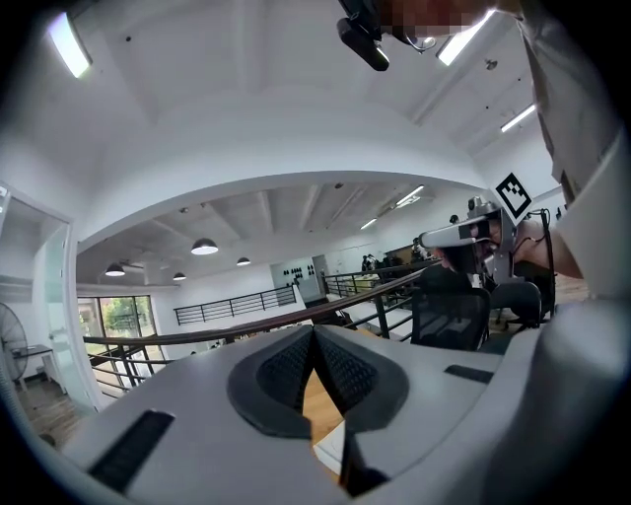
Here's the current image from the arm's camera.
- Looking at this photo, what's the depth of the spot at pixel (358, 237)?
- ~285.6in
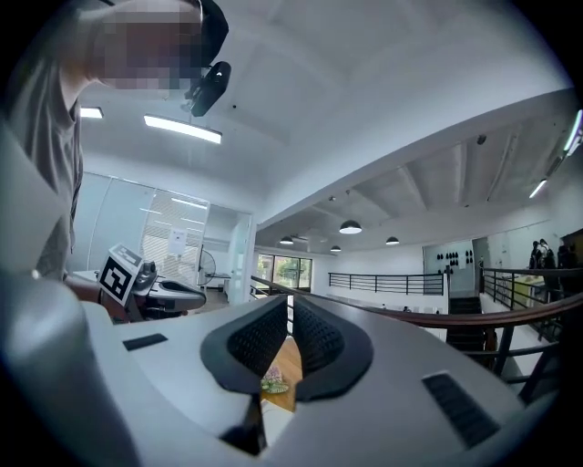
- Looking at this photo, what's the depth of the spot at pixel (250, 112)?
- ~75.4in
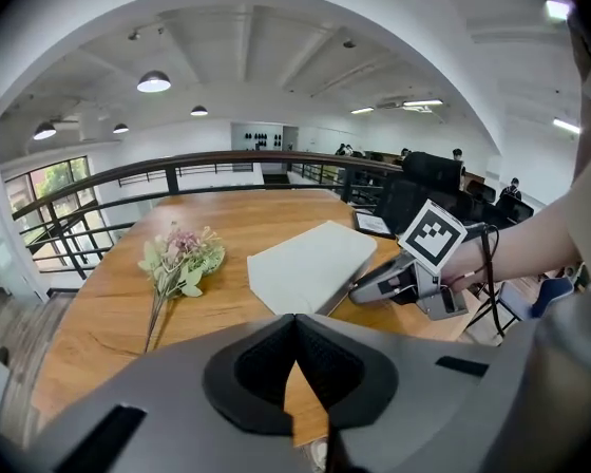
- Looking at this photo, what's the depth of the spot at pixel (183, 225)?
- ~19.6in
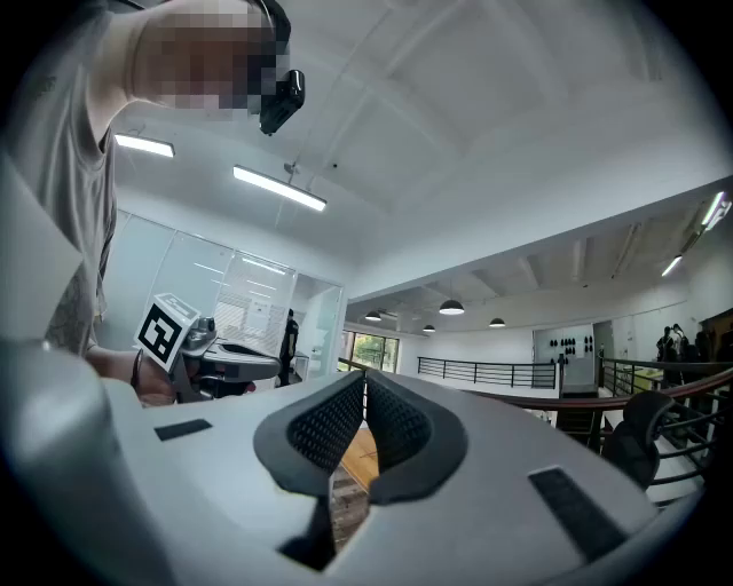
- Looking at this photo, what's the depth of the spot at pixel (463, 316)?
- ~253.7in
